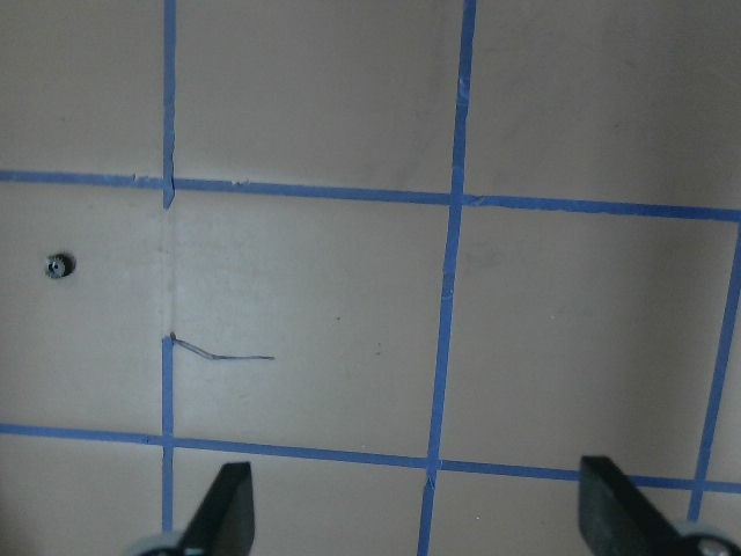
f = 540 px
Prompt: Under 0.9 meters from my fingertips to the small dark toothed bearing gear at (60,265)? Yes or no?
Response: yes

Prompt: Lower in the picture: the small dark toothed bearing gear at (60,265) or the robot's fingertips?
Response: the robot's fingertips

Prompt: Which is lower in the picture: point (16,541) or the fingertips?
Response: point (16,541)

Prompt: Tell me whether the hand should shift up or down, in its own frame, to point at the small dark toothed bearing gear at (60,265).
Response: up

